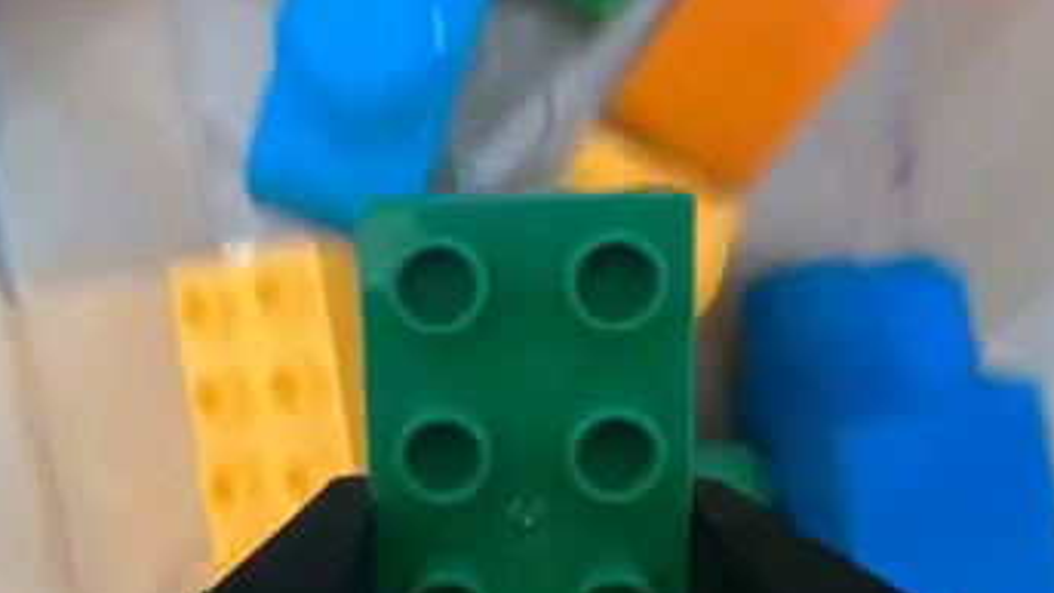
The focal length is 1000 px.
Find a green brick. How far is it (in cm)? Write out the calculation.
Pixel: (527, 287)
Edges: (376, 500), (689, 500)
Apparent span = 689 - 376 = 313 px
Real span ~ 3.0 cm
Depth = focal length * real span / apparent span = 1000 * 3.0 / 313 = 9.6 cm
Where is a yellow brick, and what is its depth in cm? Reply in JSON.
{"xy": [616, 164], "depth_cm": 17.1}
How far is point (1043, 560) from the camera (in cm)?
14.7
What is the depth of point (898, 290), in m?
0.153
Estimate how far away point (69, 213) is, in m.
0.218
